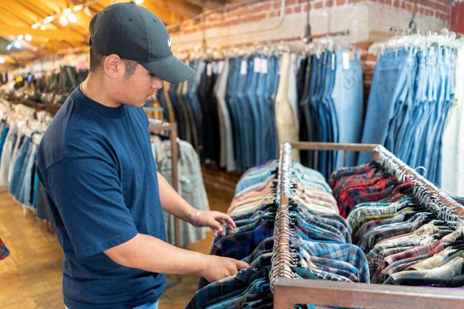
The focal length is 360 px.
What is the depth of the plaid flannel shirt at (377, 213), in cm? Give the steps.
Endpoints: (346, 220), (398, 201)
Actual size ≈ 22.9 cm
Apparent size = √((398 - 346)² + (220 - 201)²) = 55 px
Distance = focal length · actual size / apparent size = 360 · 22.9 / 55 = 149.9 cm
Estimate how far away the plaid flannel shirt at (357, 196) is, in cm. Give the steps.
Endpoints: (334, 197), (390, 194)
Actual size ≈ 26.7 cm
Apparent size = √((390 - 334)² + (197 - 194)²) = 56 px
Distance = focal length · actual size / apparent size = 360 · 26.7 / 56 = 171.6 cm
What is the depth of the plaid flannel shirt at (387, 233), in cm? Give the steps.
Endpoints: (358, 246), (428, 212)
Actual size ≈ 27.6 cm
Apparent size = √((428 - 358)² + (246 - 212)²) = 78 px
Distance = focal length · actual size / apparent size = 360 · 27.6 / 78 = 127.4 cm
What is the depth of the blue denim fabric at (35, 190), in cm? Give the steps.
Endpoints: (36, 173), (33, 207)
Actual size ≈ 26.0 cm
Apparent size = √((36 - 33)² + (207 - 173)²) = 34 px
Distance = focal length · actual size / apparent size = 360 · 26.0 / 34 = 275.3 cm
